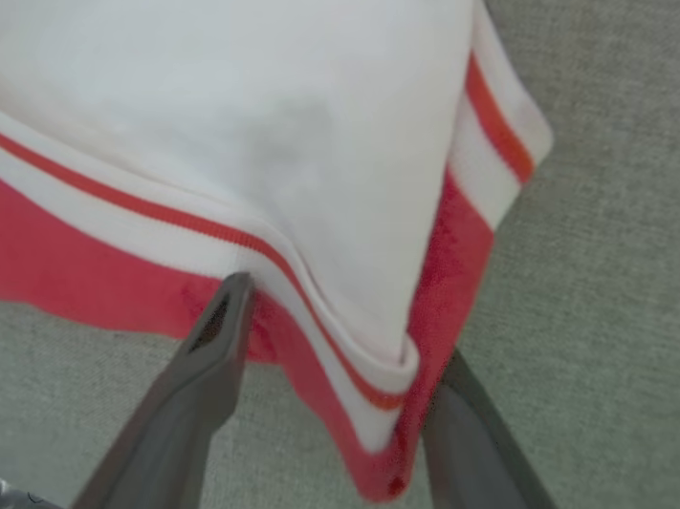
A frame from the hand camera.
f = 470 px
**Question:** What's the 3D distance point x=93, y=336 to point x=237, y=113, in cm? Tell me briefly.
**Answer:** Roughly 7.7 centimetres.

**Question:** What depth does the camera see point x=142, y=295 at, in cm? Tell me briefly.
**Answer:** 11.6 centimetres, roughly.

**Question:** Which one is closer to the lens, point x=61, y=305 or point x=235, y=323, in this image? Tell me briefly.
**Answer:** Point x=235, y=323 is in front.

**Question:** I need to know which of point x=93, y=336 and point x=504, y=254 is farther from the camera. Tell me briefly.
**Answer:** I'd go with point x=93, y=336.

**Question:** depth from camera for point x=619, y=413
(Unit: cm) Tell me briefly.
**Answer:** The camera is 10.1 centimetres from point x=619, y=413.

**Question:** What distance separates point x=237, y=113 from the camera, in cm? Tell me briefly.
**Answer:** Point x=237, y=113 sits about 9.8 centimetres away.

